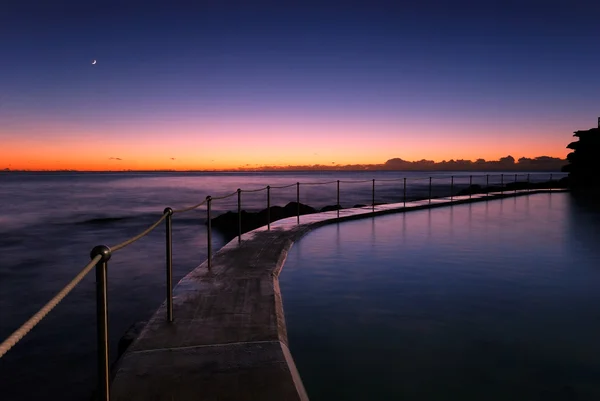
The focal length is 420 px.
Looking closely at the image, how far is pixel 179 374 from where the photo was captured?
3.27 meters

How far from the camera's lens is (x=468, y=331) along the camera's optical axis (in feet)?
15.5

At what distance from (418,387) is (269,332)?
1429 mm

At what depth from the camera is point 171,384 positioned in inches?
123

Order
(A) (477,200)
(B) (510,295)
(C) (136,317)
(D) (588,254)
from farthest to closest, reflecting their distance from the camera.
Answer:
1. (A) (477,200)
2. (D) (588,254)
3. (C) (136,317)
4. (B) (510,295)

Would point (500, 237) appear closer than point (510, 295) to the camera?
No

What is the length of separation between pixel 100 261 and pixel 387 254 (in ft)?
23.4

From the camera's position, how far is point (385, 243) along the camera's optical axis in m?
9.82

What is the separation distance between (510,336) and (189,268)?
8.90 m

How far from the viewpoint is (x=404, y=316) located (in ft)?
17.1

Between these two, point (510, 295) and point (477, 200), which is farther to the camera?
point (477, 200)

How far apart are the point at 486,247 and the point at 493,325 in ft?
16.7

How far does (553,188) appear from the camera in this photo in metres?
31.8

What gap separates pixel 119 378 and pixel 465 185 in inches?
3146

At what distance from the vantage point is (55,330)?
272 inches

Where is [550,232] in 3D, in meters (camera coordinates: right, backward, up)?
(6.97, -11.77, -0.89)

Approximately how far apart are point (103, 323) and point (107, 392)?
43 centimetres

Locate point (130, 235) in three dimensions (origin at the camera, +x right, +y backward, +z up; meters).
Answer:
(-7.93, -19.78, -1.64)

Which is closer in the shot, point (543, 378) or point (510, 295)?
point (543, 378)

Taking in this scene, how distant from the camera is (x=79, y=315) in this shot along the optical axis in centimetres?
762

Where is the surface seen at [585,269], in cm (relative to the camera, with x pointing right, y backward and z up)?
(519, -768, -125)

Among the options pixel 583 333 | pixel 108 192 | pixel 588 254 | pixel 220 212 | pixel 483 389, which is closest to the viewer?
pixel 483 389

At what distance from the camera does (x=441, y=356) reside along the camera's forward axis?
413 cm
